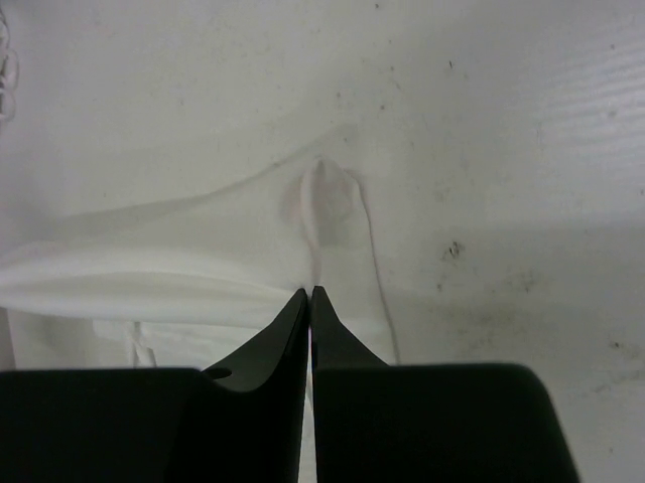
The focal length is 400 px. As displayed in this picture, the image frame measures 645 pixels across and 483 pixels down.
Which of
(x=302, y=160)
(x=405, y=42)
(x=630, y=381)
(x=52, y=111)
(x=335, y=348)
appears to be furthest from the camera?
(x=52, y=111)

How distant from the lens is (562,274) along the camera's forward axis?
0.151 metres

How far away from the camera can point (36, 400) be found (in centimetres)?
3.2

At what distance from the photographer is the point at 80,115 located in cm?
38.6

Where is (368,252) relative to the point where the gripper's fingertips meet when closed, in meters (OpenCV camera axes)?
(0.027, -0.016, 0.054)

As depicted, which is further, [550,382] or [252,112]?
[252,112]

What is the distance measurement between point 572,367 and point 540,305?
2.6 cm

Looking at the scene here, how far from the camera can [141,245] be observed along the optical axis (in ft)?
1.076

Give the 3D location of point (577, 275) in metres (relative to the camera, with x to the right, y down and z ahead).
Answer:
(0.096, 0.011, 0.148)

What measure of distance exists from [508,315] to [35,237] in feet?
1.843

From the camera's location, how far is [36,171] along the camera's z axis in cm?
47.4

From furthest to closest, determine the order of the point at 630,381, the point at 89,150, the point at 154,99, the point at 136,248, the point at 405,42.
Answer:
the point at 89,150 > the point at 136,248 > the point at 154,99 > the point at 405,42 > the point at 630,381

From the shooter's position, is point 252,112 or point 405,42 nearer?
point 405,42

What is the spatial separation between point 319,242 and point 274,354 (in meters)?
0.138

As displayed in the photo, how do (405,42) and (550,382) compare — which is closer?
(550,382)

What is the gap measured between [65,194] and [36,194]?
89 mm

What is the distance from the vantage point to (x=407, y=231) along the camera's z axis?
18.8 cm

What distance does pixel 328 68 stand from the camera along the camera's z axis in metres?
0.205

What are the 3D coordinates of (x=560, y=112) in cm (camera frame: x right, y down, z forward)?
(8.8, -4.9, 14.5)

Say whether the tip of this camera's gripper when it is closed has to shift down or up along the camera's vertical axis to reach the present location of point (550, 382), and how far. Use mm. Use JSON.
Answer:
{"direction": "down", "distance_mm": 36}

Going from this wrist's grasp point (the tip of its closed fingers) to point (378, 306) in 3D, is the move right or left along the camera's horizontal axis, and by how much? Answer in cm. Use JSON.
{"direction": "right", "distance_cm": 3.3}

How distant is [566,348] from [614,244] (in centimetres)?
4.4

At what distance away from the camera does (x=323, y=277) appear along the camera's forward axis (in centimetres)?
22.3

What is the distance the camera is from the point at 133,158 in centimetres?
33.3

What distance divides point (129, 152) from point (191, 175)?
3.57 inches

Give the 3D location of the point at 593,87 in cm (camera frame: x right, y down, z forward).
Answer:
(9.5, -5.6, 13.9)

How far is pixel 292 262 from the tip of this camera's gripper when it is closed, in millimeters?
87
